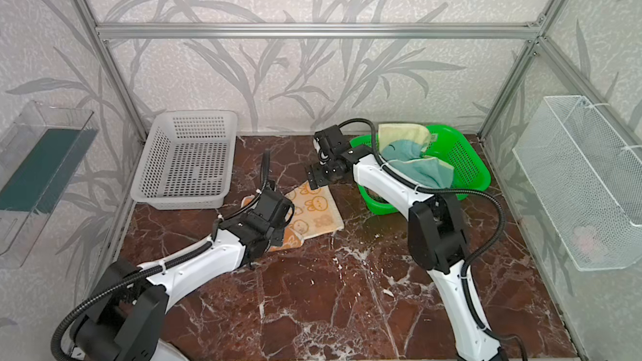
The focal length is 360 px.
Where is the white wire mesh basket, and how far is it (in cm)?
(590, 212), 80.3 cm
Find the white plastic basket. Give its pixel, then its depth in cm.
(187, 163), 115.6 cm
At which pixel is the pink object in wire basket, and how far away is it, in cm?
(586, 240), 76.9 cm
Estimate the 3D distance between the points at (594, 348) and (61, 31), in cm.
146.3
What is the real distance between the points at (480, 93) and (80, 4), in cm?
118.1
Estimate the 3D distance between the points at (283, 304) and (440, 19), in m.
0.86
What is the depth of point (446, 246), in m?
0.63
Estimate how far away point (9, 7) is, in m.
0.71
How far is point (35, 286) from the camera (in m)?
0.78
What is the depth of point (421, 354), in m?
0.80
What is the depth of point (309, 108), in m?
1.21
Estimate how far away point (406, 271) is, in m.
0.93
